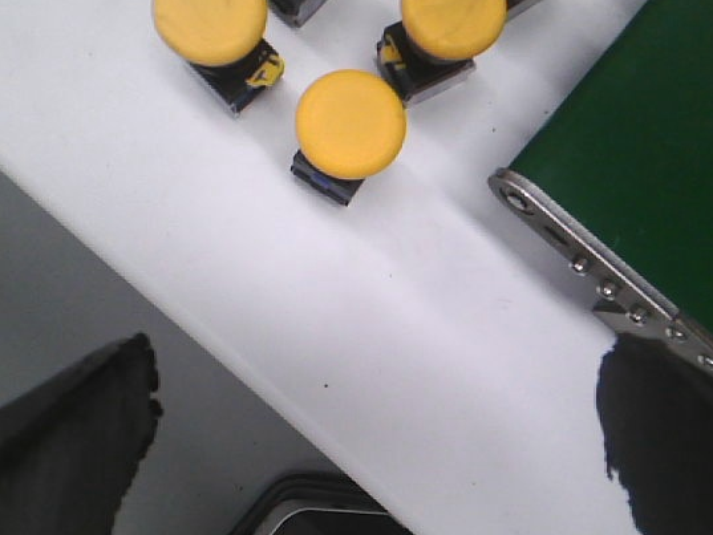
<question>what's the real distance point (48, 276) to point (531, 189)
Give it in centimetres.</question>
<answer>About 101.8 cm.</answer>
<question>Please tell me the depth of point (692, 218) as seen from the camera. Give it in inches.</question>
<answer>About 9.1 in.</answer>
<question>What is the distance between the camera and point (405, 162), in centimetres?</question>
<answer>About 29.5 cm.</answer>
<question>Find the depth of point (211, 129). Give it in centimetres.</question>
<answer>About 28.9 cm.</answer>
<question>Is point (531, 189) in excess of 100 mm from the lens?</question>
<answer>Yes.</answer>
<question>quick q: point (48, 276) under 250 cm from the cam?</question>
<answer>Yes.</answer>
